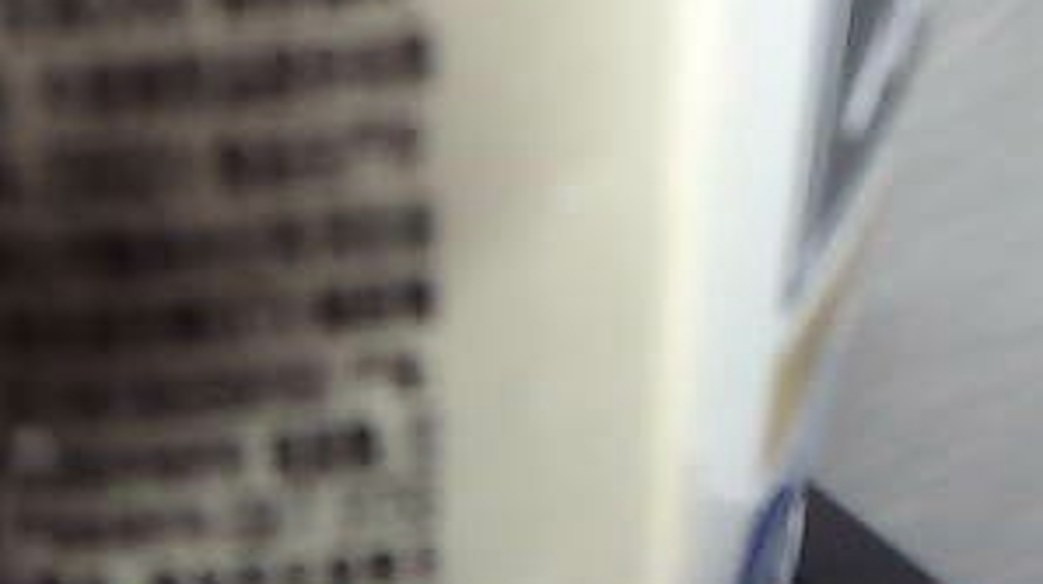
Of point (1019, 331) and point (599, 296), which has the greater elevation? point (599, 296)
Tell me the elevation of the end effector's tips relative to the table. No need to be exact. 0.13 m
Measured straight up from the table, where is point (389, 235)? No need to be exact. 0.19 m
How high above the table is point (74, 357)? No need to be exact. 0.18 m
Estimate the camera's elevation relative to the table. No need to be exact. 0.24 m
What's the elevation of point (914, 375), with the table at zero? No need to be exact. 0.00 m
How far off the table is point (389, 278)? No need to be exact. 0.19 m
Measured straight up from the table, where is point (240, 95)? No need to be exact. 0.19 m
